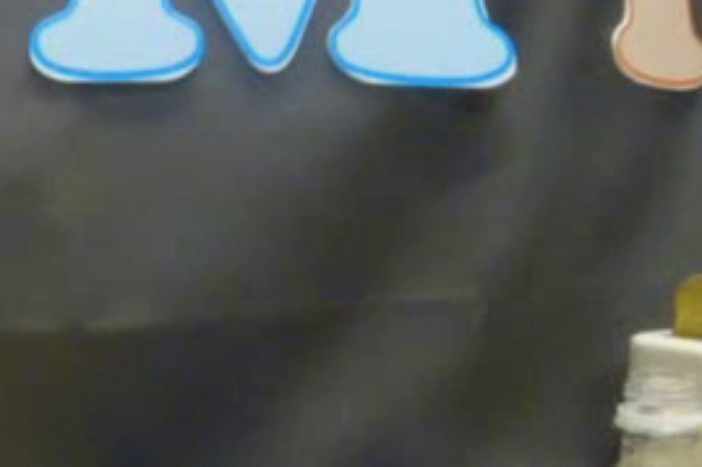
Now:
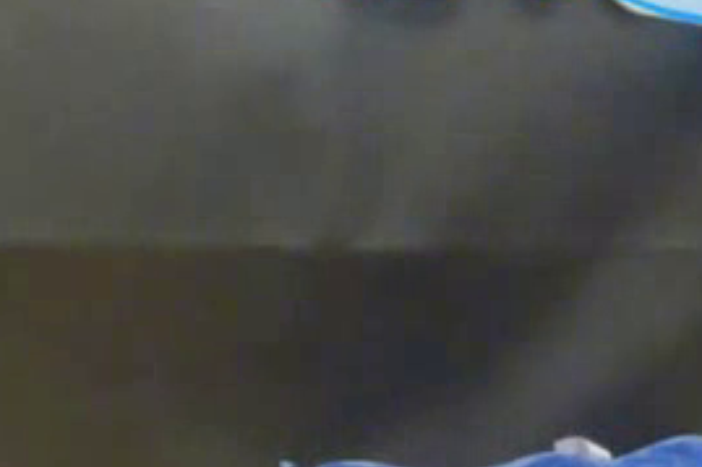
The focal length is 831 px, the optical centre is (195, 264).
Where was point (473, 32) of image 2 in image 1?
[206, 120]
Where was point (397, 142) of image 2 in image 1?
[133, 227]
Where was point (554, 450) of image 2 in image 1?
out of view
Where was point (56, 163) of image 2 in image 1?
out of view
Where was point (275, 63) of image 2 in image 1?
[18, 165]
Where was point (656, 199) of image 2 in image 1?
[400, 257]
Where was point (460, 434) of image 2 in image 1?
out of view
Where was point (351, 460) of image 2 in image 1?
out of view
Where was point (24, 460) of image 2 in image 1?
out of view
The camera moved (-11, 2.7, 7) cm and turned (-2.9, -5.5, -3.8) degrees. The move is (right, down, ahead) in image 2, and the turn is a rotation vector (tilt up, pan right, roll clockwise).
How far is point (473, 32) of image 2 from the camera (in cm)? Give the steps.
Same point in image 1: (206, 120)
Lens distortion: too large to triangulate
Depth ≈ 50.1 cm
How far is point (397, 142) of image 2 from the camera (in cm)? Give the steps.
Same point in image 1: (133, 227)
Lens distortion: too large to triangulate
Depth ≈ 50.1 cm
